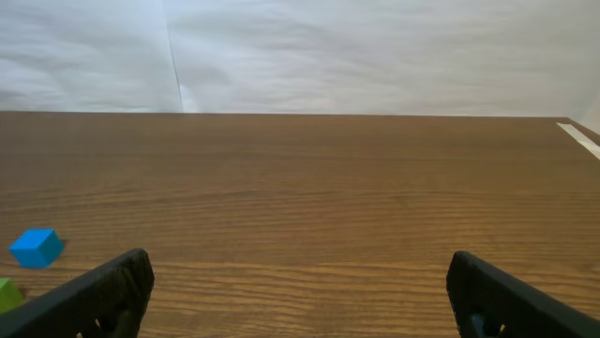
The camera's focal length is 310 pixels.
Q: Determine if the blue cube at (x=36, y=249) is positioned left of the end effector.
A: Yes
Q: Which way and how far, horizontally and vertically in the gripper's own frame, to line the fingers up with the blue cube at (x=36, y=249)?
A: Left 25.6 cm and down 13.0 cm
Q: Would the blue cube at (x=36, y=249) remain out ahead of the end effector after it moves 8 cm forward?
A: Yes
